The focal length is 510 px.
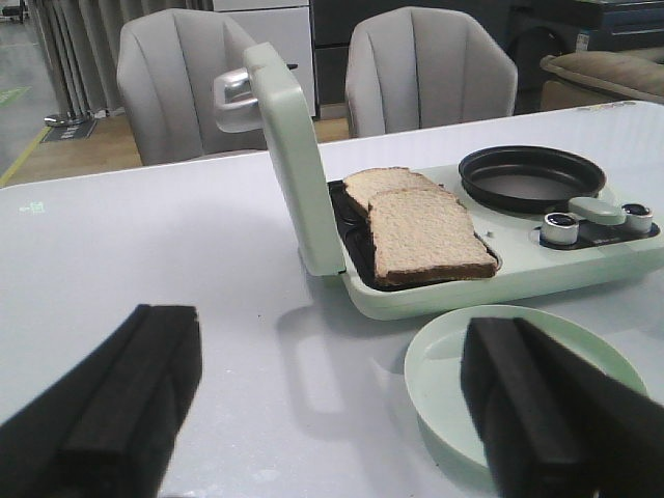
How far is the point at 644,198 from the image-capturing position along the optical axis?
70.5 cm

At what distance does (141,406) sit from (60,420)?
0.010 metres

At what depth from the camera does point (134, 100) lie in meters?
1.508

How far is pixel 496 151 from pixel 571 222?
203mm

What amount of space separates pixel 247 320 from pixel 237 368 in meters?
0.068

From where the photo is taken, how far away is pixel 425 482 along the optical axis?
356 millimetres

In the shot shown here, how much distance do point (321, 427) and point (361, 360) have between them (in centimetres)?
7.7

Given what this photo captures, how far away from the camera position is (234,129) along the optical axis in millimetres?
387

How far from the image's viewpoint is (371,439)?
0.388m

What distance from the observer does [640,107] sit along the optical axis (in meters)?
1.054

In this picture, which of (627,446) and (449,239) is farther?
(449,239)

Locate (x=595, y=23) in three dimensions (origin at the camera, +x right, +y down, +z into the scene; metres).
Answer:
(0.994, -0.769, 1.947)

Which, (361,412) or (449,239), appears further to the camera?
(449,239)

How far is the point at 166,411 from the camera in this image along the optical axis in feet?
0.277

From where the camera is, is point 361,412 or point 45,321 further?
point 45,321

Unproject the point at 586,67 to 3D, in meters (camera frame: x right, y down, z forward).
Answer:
(0.850, -0.529, 1.720)

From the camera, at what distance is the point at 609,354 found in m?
0.427

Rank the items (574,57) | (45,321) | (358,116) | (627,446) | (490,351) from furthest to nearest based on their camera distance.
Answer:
(574,57) > (358,116) > (45,321) > (490,351) > (627,446)

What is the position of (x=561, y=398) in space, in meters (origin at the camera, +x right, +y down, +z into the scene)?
(0.037, 0.028, 0.082)

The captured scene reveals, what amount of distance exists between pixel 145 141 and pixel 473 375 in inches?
63.42

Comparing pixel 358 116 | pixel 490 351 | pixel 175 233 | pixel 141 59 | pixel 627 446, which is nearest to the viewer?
pixel 627 446

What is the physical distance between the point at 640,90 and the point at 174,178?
4.635 ft

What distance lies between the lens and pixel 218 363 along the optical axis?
465mm
